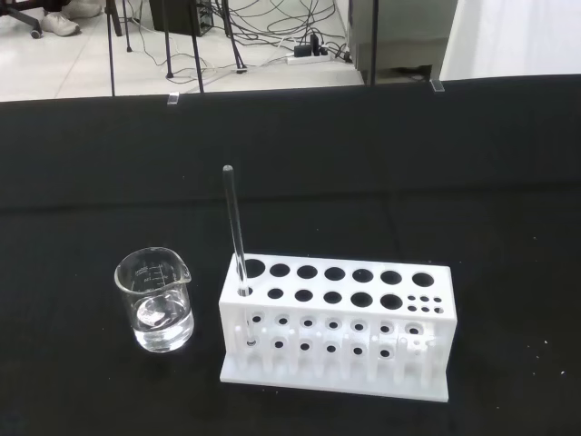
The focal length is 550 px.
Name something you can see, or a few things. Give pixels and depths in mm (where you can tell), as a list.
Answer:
- white plastic test tube rack [339, 330]: 542 mm
- small clear glass beaker [156, 301]

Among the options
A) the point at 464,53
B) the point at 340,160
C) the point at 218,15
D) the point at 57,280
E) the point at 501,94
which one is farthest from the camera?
the point at 218,15

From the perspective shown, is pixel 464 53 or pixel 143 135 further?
pixel 464 53

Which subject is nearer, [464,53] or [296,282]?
[296,282]

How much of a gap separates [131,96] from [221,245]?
470 mm

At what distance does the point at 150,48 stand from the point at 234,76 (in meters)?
0.624

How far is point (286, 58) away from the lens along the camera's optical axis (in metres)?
2.963

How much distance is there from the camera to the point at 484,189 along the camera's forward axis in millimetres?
808

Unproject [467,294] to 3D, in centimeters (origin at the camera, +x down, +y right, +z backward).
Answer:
(8.9, 20.5, -65.5)

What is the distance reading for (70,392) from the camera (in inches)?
22.48

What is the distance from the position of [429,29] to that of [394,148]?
1.706 meters

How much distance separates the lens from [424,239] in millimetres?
731

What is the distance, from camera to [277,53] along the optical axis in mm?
3016

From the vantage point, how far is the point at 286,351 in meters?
0.558

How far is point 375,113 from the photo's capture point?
3.218ft

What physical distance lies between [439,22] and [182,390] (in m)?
2.196

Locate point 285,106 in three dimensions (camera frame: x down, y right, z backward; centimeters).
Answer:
(-20.4, -1.4, -100.9)

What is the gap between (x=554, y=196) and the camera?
791 millimetres
